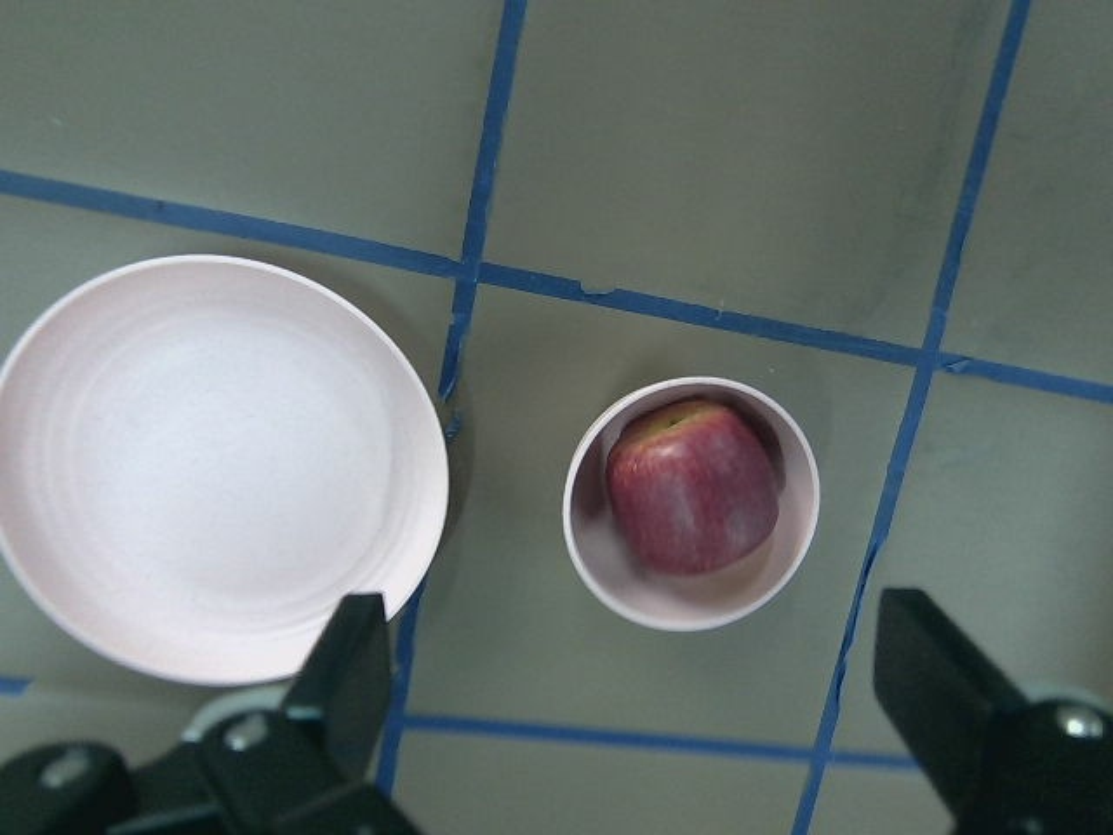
Input: After a vertical flip (top swapped with bottom), which half of the image would the plate located at [226, 461] be in, right or left?
A: right
B: left
Output: B
Input: Sliding the plate located at [226, 461] straight sideways out of the frame, which way is the longer trip, left or right?
A: left
B: right
Output: B
